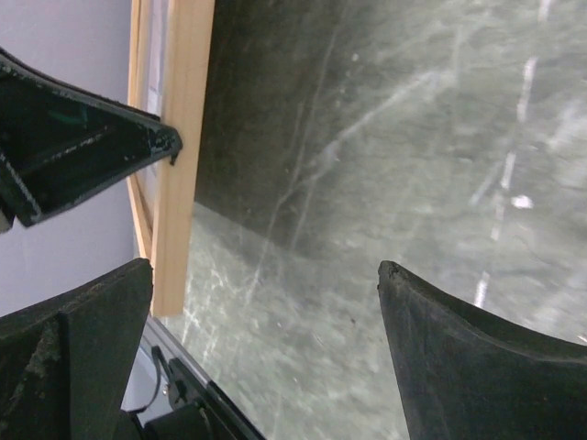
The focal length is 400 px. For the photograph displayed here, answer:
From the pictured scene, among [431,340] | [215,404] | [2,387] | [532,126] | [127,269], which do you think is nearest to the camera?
[2,387]

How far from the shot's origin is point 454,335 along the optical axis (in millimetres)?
84

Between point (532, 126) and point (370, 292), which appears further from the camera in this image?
point (370, 292)

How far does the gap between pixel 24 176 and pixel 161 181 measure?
0.222ft

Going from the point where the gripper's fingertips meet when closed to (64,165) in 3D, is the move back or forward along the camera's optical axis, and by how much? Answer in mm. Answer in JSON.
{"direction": "forward", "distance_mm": 35}

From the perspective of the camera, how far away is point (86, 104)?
0.18 metres

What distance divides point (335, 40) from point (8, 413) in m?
0.25

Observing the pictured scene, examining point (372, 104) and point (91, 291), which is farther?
point (372, 104)

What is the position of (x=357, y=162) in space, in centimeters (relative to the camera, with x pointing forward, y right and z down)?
(24.9, 3.9, -3.6)

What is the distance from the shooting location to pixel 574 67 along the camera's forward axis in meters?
0.16

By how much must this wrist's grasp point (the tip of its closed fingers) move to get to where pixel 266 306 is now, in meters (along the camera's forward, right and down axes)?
(0.191, -0.013, 0.056)

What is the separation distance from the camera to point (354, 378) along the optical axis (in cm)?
26.8

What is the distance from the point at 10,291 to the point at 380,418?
0.53m

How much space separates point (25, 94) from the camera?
16.8 centimetres

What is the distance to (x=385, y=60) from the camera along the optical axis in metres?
0.23

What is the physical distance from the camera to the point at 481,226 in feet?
0.64

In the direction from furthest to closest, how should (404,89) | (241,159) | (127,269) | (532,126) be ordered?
(241,159) > (404,89) > (532,126) > (127,269)

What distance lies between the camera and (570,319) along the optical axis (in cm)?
17.0

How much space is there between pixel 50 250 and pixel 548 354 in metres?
0.63

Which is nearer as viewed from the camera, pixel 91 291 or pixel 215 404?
pixel 91 291

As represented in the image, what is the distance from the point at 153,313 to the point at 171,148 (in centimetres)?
10.6

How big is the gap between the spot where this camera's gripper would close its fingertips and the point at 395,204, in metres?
0.11

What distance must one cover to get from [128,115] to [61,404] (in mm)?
147

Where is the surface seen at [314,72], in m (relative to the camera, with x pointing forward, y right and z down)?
(0.270, 0.014, -0.100)

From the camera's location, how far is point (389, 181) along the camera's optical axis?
23.3cm

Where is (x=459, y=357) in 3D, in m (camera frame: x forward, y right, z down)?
(0.082, 0.034, 0.028)

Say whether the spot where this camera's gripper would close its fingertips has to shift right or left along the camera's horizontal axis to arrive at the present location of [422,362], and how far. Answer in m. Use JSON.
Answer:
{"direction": "right", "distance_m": 0.044}
